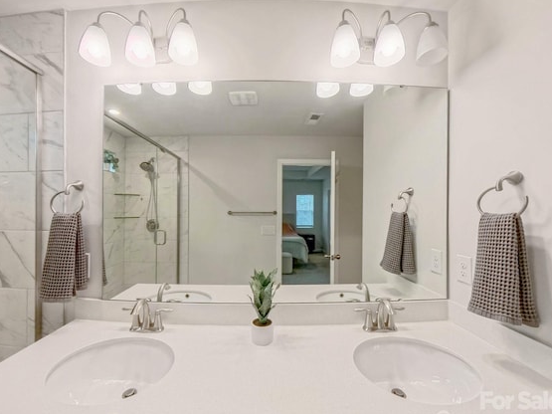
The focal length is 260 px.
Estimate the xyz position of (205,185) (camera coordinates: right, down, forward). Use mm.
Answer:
(-361, -108, 1303)

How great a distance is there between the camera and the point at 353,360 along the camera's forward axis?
0.93 metres

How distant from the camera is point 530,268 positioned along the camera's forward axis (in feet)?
2.92

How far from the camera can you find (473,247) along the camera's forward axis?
1.13m

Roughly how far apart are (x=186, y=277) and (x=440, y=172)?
51.9 inches

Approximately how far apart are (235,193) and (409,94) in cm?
98

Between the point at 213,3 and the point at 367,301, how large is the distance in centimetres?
157

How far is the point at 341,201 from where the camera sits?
4.31ft

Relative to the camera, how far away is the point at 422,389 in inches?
40.1

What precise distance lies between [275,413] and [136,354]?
0.67 m

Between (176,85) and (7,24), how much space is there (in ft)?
2.87

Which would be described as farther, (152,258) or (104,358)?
(152,258)

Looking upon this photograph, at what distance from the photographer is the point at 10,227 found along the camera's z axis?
46.3 inches

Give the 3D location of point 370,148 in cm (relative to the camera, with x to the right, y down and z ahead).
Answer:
(47, -29, 132)

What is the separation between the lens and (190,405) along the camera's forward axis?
0.68 metres

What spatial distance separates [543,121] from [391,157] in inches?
21.4

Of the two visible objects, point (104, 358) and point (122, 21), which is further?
point (122, 21)

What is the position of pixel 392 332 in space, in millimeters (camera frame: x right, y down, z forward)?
(496, 541, 1132)

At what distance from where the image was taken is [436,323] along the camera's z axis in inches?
47.9

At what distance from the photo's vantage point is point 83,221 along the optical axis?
3.91ft

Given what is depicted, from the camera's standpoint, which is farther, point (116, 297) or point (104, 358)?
point (116, 297)
